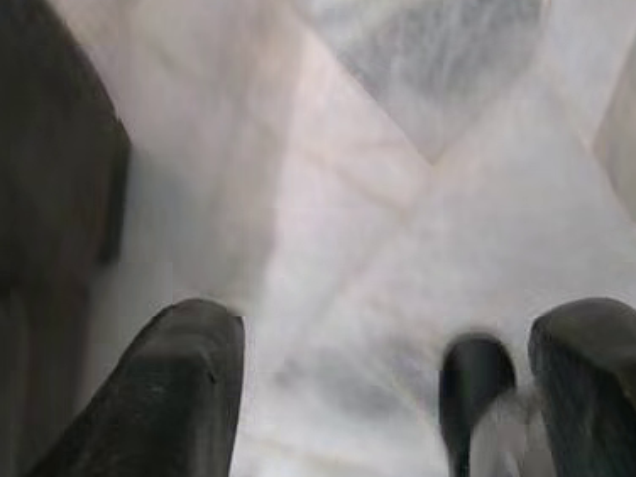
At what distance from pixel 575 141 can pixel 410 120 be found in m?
0.15

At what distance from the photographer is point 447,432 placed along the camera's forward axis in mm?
547

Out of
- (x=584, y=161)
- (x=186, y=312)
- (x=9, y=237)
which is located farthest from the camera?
(x=584, y=161)

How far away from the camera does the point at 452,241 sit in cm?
63.6

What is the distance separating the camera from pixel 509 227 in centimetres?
63.0

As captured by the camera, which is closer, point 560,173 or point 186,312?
point 186,312

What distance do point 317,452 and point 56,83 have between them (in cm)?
38.7

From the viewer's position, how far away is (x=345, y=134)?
0.66 meters

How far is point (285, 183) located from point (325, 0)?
178 mm

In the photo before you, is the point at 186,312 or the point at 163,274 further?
the point at 163,274

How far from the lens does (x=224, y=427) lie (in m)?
0.09

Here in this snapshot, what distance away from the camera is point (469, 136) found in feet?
2.10

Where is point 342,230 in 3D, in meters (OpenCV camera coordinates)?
(0.023, -0.007, 0.650)

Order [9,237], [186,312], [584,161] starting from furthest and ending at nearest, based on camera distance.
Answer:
[584,161], [9,237], [186,312]

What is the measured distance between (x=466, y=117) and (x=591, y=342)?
585 millimetres

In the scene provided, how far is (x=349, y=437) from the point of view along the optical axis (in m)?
0.63

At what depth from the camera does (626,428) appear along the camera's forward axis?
68mm

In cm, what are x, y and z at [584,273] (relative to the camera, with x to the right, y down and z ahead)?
(24.2, 3.1, 61.8)

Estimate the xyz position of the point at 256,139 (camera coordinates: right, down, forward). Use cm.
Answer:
(-5.8, -9.4, 66.8)

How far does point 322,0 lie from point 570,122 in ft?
0.85

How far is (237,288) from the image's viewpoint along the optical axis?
0.66 metres

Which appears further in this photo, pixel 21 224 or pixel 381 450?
pixel 381 450

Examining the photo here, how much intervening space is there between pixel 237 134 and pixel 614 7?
0.37 metres
